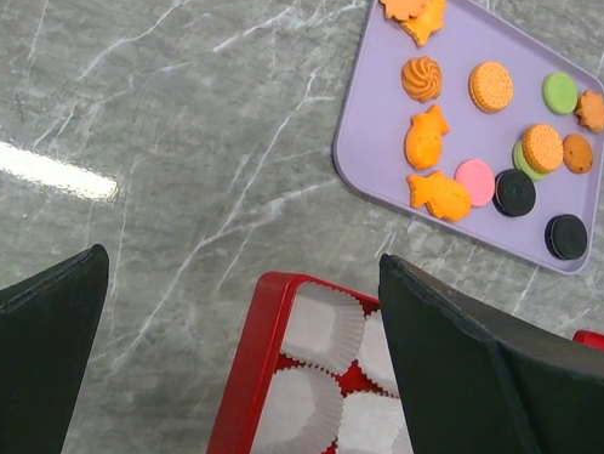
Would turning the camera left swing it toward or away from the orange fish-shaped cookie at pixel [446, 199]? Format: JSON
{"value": "away from"}
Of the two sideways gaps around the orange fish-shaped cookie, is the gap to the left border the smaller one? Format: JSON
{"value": "no"}
